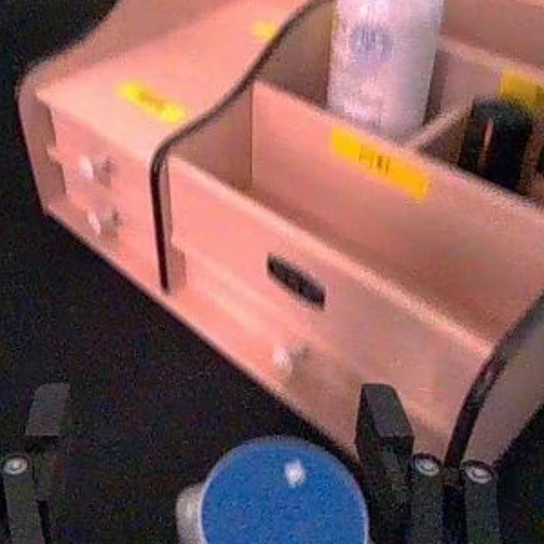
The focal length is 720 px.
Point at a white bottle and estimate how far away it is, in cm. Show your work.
Position in the image: (390, 2)
Opposite edges: (338, 5), (439, 20)
Size in the image = √((439 − 338)² + (20 − 5)²) = 102 px
Real size ≈ 4.1 cm
Distance = focal length × real size / size in the image = 720 × 4.1 / 102 = 28.9 cm
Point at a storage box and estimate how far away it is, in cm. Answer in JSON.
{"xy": [209, 147], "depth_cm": 34.1}
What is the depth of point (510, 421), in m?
0.271
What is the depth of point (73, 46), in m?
0.401
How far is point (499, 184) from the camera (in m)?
0.292
